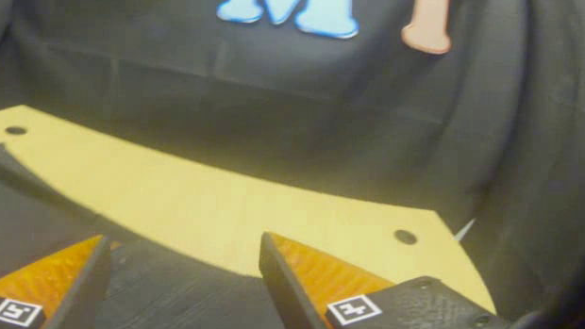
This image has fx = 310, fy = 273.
<question>Estimate the camera's range to the dark jeans near 166,315. (Unit: centimeters) Leave out the unit.</question>
<answer>25.2</answer>
<question>Quick check: how far is the dark jeans near 166,315 from pixel 227,79? (Unit: centimeters) Leave out the unit.</question>
<answer>62.2</answer>
<question>Tell me how far into the scene pixel 416,99 sits, measured from the camera. (Unit: centimeters) Leave out the unit.</question>
<answer>73.9</answer>
<question>As seen in the photo, which lies farther from the camera: pixel 283,180 or the wooden table near 186,202?</question>
<answer>pixel 283,180</answer>
<question>What's the depth of pixel 436,29 in this frame? (Unit: centimeters) Leave out the unit.</question>
<answer>66.3</answer>
